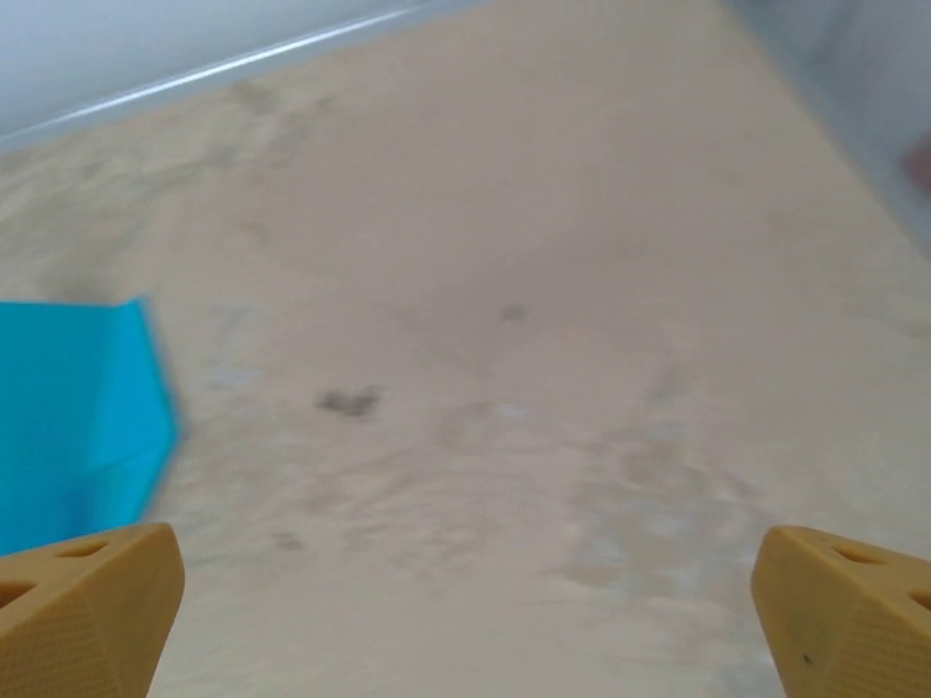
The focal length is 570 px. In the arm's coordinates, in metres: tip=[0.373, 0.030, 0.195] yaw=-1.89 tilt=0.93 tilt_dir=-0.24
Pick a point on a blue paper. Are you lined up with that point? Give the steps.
Blue paper: at (89, 420)
Going straight down, the gripper lands at: (508, 598)
Error right in the picture ≈ -0.224 m
Error up in the picture ≈ 0.086 m
Picture right, in the arm's axes = (cos(yaw), sin(yaw)) = (cos(-1.89), sin(-1.89)) = (-0.314, -0.949)
Picture up, in the arm's axes = (-sin(yaw), cos(yaw)) = (0.949, -0.314)
Move = error right · picture right + error up · picture up = -0.224 · (-0.314, -0.949) + 0.086 · (0.949, -0.314) = (0.152, 0.186) m
Target = tip + move = (0.373, 0.030) + (0.152, 0.186) = (0.525, 0.216) m
Length of the move = √(0.152² + 0.186²) = 0.240 m
Lined up (within 0.02 m)? 0.240 ≥ 0.02, so no
